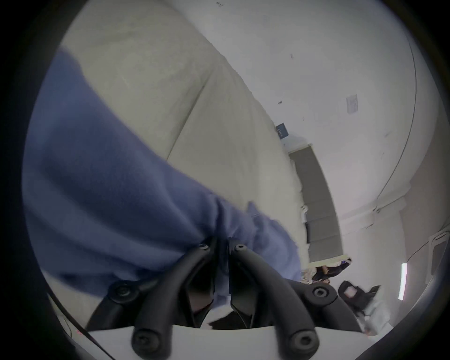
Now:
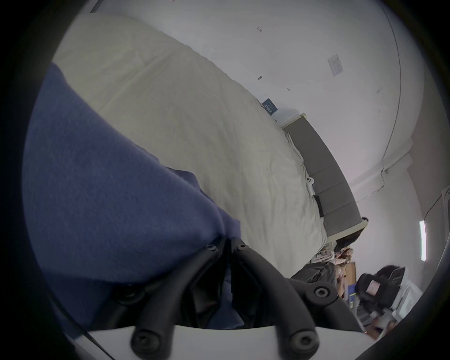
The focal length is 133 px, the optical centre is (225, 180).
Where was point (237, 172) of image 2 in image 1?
[257, 197]
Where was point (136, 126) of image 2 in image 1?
[203, 151]
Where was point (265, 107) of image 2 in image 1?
[278, 130]
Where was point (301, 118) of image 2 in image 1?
[308, 147]
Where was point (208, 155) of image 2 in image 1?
[242, 182]
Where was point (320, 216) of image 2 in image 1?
[307, 242]
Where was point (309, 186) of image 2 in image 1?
[302, 213]
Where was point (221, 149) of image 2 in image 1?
[249, 177]
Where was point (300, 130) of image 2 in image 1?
[305, 159]
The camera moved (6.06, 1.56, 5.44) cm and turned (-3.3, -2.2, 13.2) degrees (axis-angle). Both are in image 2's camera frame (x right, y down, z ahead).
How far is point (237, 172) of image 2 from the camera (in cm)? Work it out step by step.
Match in image 1: (257, 197)
Lens distortion: small
Corrected for the turn = (257, 197) rotated by (3.3, 2.2, -13.2) degrees = (264, 181)
Shift in x = 264 - 237 = 27 px
Pixels from centre = 264 - 225 = 39 px
Depth = (focal length * move right - pixels from centre * move ahead) / shift = (133 * 6.06 - 39 * 5.44) / 27 = (805.98 - 212.16) / 27 = 593.82 / 27 = 22.0 cm
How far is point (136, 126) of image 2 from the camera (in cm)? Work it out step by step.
Match in image 1: (203, 151)
Lens distortion: too large to triangulate
Estimated depth ≈ 10.9 cm
